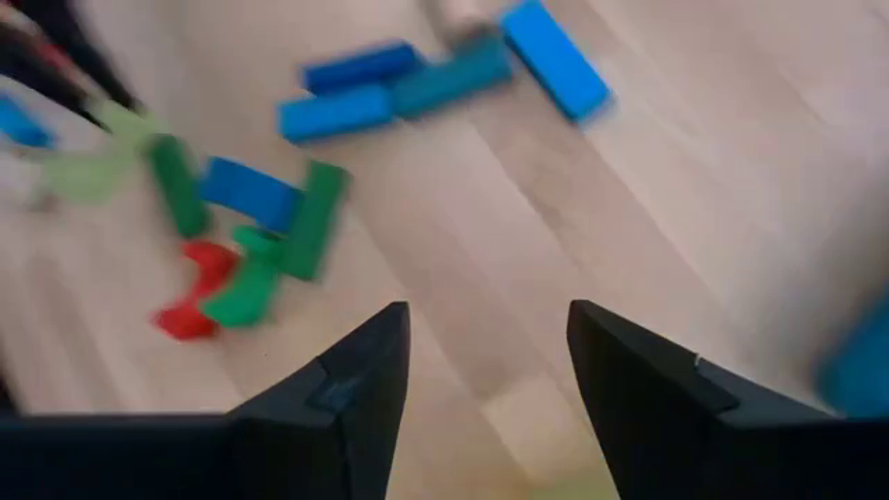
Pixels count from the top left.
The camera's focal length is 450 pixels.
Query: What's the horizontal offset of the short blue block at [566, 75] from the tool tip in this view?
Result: 57 mm to the right, more or less.
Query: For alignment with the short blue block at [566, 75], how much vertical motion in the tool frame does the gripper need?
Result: You need 57 mm up.
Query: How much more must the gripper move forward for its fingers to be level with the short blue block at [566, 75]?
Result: Looks like 168 mm.
